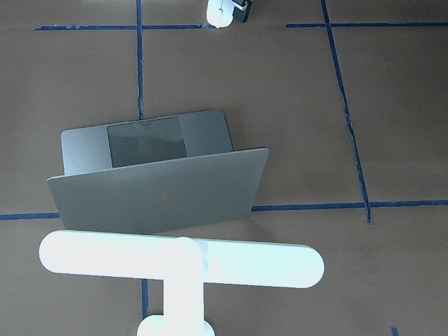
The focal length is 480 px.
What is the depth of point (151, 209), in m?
0.736
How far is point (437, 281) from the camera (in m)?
0.810
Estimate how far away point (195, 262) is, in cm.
45.8
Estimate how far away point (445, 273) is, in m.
0.814
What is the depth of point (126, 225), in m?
0.763
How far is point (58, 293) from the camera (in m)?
0.776
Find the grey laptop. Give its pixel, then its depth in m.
(174, 173), 0.665 m
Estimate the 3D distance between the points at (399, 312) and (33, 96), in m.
0.751
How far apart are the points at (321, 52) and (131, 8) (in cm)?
40.8
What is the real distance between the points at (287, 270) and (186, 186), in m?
0.259
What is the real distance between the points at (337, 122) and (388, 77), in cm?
15.9
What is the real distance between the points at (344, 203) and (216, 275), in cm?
47.6
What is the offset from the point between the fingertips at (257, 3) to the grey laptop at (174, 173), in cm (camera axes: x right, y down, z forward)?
-12.1, 24.5, -3.3
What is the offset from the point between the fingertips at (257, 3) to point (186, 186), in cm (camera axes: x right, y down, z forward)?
-10.4, 26.5, -0.1
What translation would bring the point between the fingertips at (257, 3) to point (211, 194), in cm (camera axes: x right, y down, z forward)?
-6.5, 28.0, 3.8
